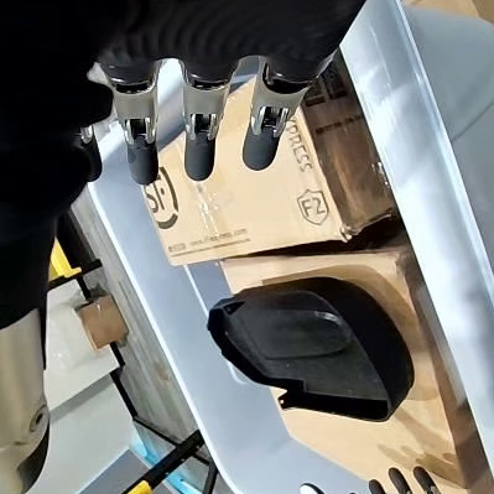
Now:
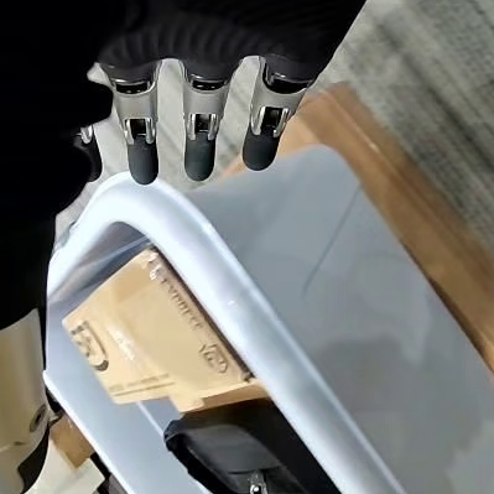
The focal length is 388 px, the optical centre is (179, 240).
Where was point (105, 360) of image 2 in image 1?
[175, 215]
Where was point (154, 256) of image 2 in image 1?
hidden
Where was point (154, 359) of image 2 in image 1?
[234, 211]
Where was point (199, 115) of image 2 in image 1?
on the gripper
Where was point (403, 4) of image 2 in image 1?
out of view
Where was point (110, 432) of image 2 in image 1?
[159, 293]
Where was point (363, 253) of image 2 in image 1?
out of view
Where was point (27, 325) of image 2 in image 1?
on the gripper
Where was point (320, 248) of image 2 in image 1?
[469, 110]
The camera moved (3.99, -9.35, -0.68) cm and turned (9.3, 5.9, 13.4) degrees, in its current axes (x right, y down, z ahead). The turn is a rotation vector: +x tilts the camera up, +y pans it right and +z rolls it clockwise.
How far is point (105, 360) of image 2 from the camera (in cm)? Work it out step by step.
Match in image 1: (175, 215)
Lens distortion: small
With the camera's turn undone = (175, 215) rotated by (-9.3, -5.9, -13.4) degrees = (137, 284)
Disparity in y = 284 - 360 = -76 px
Pixels from centre = 284 - 240 = 44 px
Depth = (focal length × move down - pixels from centre × move ahead) / disparity = (388 × (-9.35) - 44 × (-0.68)) / (-76) = (-3627.8 - (-29.92)) / (-76) = -3597.88 / (-76) = 47.3 cm
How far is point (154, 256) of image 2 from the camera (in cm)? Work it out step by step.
Match in image 1: hidden, so can't triangulate
Depth ≈ 30.5 cm
